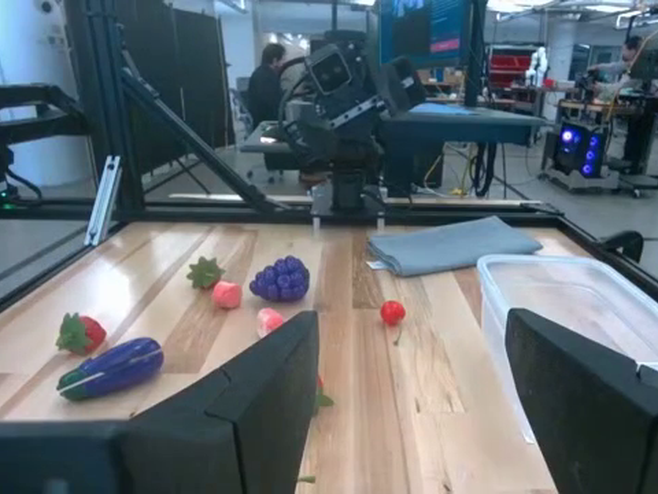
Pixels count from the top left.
**Question:** Nudging the lid sideways with fingers on its right side in the camera's view: away from the gripper or toward the gripper?
**Answer:** Toward the gripper.

**Question:** If the lid and the strawberry @ (82, 334) were packed in a box in reverse order from how the photo shows them, which side would the strawberry @ (82, 334) be on, right or left?
**Answer:** Right.

**Question:** To slide the strawberry @ (82, 334) toward the centre of the photo, which side of it should I push, left or right?
**Answer:** Left.

